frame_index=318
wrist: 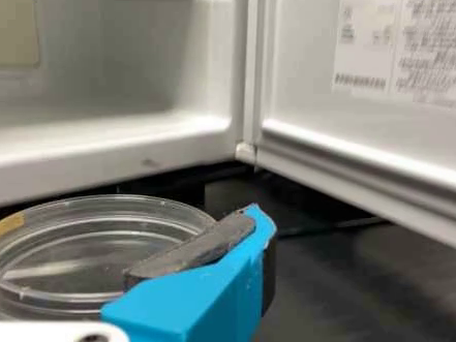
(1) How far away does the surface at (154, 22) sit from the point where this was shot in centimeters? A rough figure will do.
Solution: 61 centimetres
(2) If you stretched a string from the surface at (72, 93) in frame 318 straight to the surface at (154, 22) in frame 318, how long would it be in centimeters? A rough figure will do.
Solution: 18 centimetres
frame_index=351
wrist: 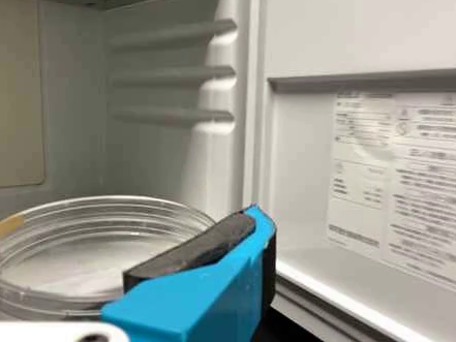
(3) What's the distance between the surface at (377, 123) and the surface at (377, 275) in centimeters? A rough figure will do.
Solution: 12 centimetres
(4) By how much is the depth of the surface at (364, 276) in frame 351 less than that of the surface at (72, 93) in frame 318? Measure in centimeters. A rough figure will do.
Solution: 33 centimetres
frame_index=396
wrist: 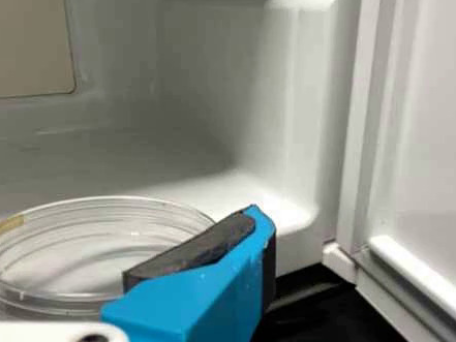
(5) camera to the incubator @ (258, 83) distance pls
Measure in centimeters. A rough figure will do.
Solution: 37 centimetres
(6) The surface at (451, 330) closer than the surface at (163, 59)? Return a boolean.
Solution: True
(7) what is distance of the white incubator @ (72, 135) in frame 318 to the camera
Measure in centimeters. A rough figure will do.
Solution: 45 centimetres
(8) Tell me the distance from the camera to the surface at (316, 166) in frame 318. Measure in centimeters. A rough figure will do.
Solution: 44 centimetres
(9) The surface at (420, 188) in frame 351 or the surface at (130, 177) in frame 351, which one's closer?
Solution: The surface at (420, 188) in frame 351
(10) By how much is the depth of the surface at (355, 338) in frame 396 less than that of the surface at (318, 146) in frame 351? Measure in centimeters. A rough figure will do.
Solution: 8 centimetres
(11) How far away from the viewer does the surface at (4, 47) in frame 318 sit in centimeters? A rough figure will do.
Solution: 62 centimetres
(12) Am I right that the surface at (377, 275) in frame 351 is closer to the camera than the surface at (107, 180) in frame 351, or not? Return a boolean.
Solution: True
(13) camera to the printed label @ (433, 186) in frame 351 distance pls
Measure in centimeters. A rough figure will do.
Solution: 31 centimetres
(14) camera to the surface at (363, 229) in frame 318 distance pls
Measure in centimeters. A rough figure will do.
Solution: 45 centimetres
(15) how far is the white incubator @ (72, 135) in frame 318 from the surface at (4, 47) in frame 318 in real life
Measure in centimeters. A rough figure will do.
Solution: 26 centimetres
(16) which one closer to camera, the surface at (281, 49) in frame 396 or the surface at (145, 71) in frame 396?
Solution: The surface at (281, 49) in frame 396
